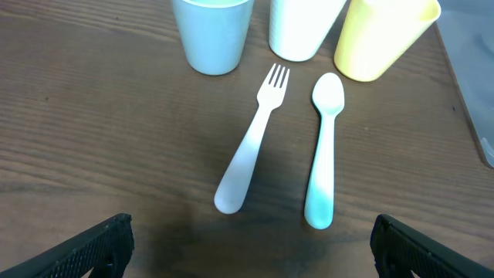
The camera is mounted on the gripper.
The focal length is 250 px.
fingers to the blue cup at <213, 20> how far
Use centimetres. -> 16.5 cm in a straight line.
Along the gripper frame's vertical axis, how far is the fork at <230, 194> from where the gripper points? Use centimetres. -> Shift 5.1 cm down.
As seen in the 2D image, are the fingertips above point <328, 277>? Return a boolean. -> True.
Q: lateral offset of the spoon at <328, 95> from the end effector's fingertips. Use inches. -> 3.2 in right, more or less.
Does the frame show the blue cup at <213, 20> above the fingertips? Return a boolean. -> True.
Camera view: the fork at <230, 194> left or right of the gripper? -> Confirmed: left.
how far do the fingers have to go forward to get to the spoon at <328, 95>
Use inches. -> 7.0 in forward.
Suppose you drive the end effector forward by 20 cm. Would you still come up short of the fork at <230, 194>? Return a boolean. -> False
